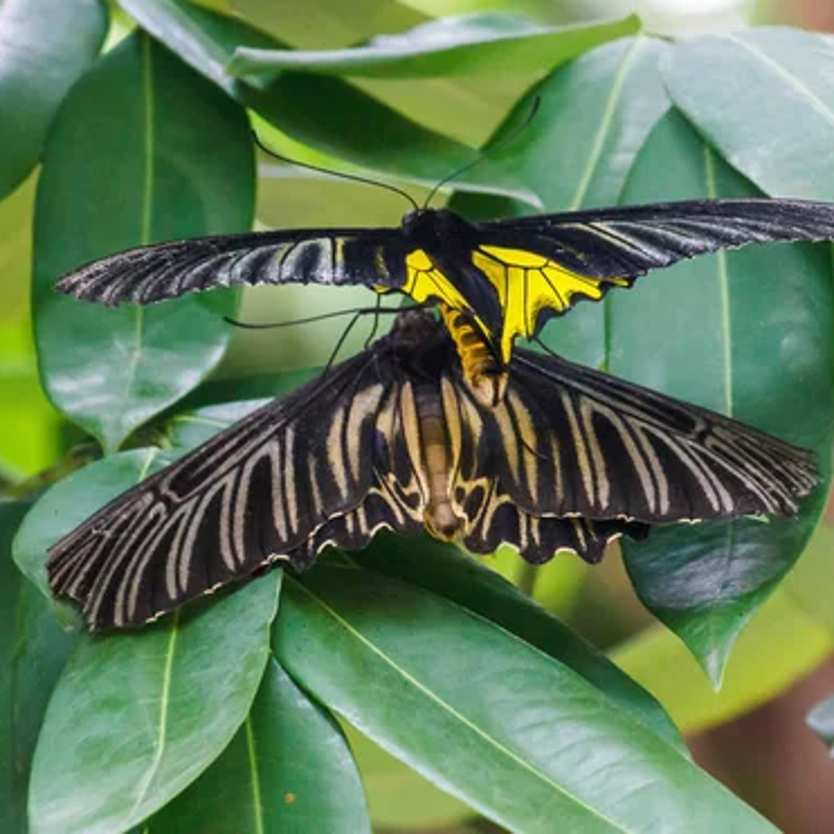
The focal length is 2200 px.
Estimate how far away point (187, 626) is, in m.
0.360
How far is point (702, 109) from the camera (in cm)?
41.0
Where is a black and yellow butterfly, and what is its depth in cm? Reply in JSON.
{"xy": [470, 261], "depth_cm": 38.2}
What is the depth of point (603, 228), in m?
0.371
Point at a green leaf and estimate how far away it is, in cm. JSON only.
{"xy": [731, 374], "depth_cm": 39.0}
